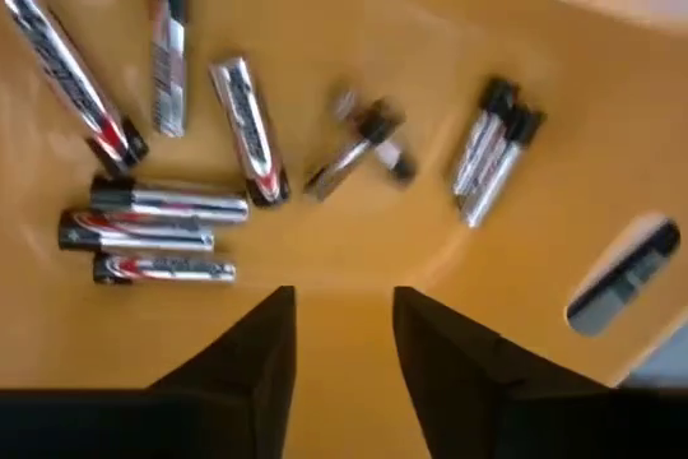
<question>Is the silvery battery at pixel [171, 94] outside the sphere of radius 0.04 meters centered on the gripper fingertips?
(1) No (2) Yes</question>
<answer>2</answer>
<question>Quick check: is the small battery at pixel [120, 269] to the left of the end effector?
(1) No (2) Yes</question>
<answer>2</answer>
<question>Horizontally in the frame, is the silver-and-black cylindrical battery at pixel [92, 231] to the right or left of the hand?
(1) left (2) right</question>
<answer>1</answer>
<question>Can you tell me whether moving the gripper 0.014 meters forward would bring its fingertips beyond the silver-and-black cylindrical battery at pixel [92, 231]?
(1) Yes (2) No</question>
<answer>2</answer>
